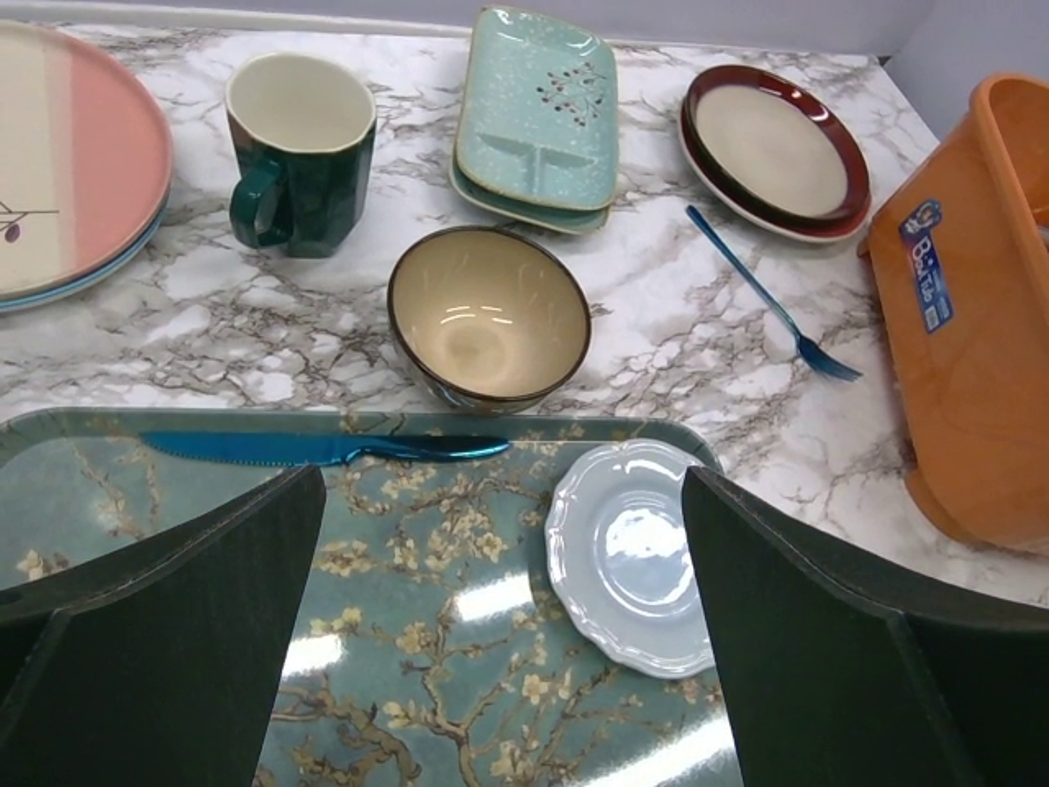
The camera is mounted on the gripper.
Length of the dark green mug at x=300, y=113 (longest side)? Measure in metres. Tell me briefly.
0.125 m.
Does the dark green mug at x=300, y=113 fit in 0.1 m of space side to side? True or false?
True.
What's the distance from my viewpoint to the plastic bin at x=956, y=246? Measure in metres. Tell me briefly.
Depth: 0.494 m.
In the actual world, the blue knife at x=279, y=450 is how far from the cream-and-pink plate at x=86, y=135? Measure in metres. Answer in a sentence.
It's about 0.251 m.
